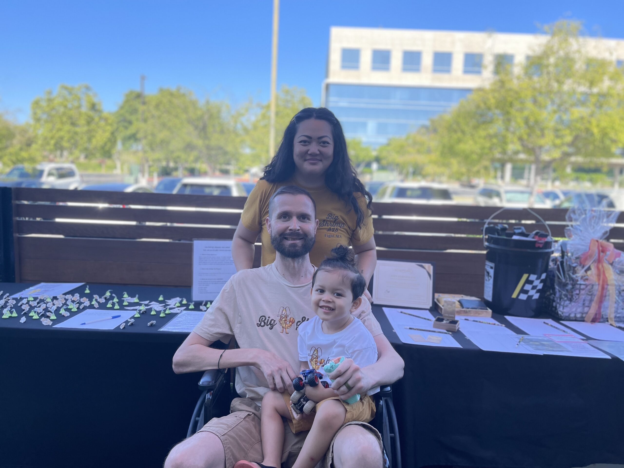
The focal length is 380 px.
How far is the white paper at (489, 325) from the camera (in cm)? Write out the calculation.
Edges: (459, 328), (513, 331)
Real size ≈ 33.6 cm
Apparent size = √((513 − 459)² + (331 − 328)²) = 54 px
Depth = focal length × real size / apparent size = 380 × 33.6 / 54 = 236.4 cm
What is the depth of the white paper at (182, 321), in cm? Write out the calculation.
Edges: (158, 330), (205, 312)
Real size ≈ 30.1 cm
Apparent size = √((205 − 158)² + (330 − 312)²) = 50 px
Depth = focal length × real size / apparent size = 380 × 30.1 / 50 = 228.8 cm
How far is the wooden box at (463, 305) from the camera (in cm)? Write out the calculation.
Edges: (436, 307), (491, 310)
Real size ≈ 36.9 cm
Apparent size = √((491 − 436)² + (310 − 307)²) = 55 px
Depth = focal length × real size / apparent size = 380 × 36.9 / 55 = 254.9 cm
